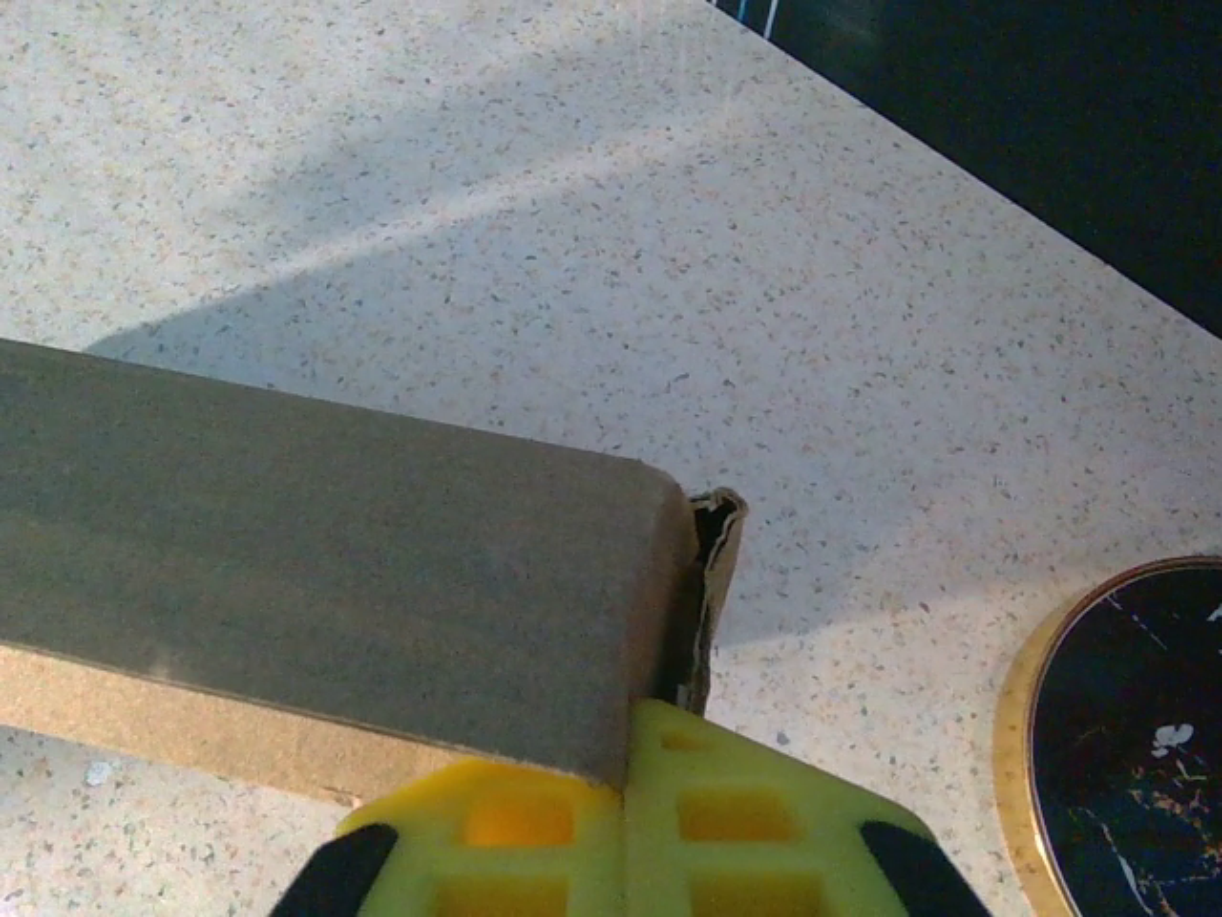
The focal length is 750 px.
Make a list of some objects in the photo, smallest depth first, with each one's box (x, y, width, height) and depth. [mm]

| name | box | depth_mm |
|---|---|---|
| brown cardboard box | [0, 342, 745, 457] | 84 |
| round black marble coaster | [1022, 558, 200, 359] | 228 |

